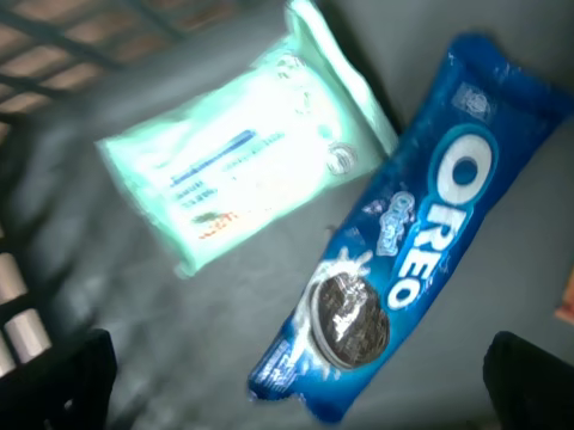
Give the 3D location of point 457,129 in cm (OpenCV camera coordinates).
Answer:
(7.2, -3.6, 16.1)

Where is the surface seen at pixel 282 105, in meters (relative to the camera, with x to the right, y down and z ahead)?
(-0.002, -0.048, 0.171)

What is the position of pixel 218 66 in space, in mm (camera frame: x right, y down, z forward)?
(-35, -76, 198)

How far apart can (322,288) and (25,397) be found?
134 mm

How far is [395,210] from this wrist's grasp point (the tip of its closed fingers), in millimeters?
99

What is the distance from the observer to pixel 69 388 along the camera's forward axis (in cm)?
8.3

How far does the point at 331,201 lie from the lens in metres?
0.202

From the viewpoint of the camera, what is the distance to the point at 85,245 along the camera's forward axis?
0.768ft

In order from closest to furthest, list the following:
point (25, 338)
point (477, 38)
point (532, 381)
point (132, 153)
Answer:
1. point (532, 381)
2. point (477, 38)
3. point (132, 153)
4. point (25, 338)

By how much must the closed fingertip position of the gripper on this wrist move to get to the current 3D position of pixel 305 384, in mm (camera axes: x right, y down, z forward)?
(8, 53, 103)

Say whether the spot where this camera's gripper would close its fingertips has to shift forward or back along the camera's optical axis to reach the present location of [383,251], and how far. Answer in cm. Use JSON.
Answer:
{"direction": "forward", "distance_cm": 8.4}

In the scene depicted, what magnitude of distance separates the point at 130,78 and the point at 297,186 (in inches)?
4.21

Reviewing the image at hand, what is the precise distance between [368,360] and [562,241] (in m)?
0.111

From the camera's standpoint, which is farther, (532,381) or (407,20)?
(407,20)

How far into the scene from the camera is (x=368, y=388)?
0.213 metres

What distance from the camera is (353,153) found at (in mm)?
177

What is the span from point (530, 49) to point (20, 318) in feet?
0.983

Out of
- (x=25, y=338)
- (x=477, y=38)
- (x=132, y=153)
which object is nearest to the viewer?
(x=477, y=38)

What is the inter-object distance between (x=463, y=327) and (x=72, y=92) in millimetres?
239

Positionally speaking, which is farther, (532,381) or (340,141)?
(340,141)

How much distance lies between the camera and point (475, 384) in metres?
0.201

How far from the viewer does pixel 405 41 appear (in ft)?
0.602

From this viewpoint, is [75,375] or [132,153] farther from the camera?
[132,153]

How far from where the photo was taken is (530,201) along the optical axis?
0.605ft

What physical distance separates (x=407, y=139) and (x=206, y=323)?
151 mm

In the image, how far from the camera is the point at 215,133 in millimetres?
176

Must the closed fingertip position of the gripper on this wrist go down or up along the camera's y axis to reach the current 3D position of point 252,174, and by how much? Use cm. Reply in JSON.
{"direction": "up", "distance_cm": 5.2}
